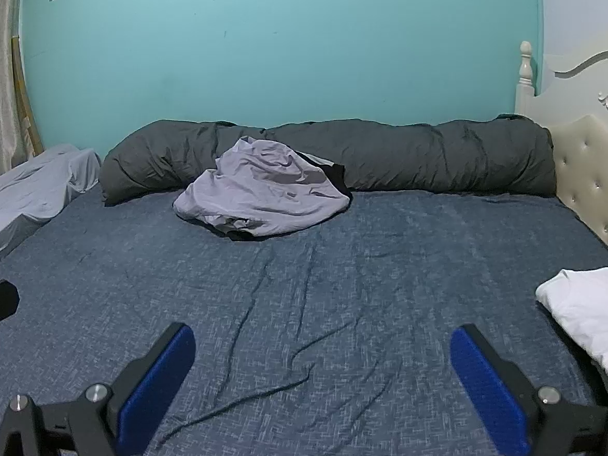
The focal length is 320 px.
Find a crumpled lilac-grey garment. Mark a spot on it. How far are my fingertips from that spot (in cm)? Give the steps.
Where the fingertips would meet: at (325, 325), depth ≈ 12.9 cm
Crumpled lilac-grey garment: at (267, 193), depth ≈ 86.1 cm
Forward = object depth − fingertip depth = 86.1 − 12.9 = 73.2 cm
Right of the fingertips ≈ -15.3 cm
Down from the fingertips ≈ -15.7 cm
Total distance = √(forward² + right² + down²) = √(73.2² + (-15.3)² + (-15.7)²) = 76.4 cm
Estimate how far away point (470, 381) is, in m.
0.10
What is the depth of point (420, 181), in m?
0.98
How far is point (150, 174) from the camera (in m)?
1.01
